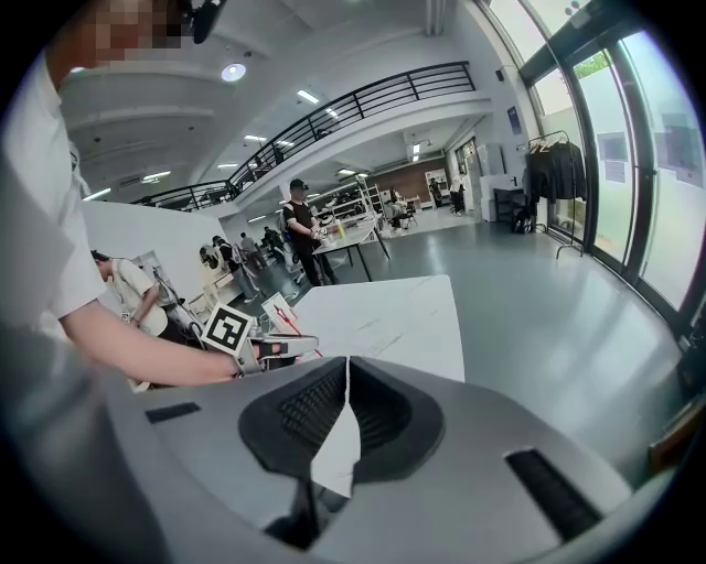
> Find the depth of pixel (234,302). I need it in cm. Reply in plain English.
From the lens, pixel (234,302) is about 362 cm away.
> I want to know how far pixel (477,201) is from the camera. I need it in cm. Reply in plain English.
Along the camera's viewing axis, pixel (477,201) is 331 cm out.
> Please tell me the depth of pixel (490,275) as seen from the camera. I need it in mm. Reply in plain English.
The distance from the camera to pixel (490,275) is 1679 mm.
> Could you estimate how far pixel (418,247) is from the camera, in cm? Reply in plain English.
Pixel (418,247) sits 314 cm from the camera.
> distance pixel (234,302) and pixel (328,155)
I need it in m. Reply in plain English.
Pixel (234,302) and pixel (328,155) sit about 4.20 m from each other.
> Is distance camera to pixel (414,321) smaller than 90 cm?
yes
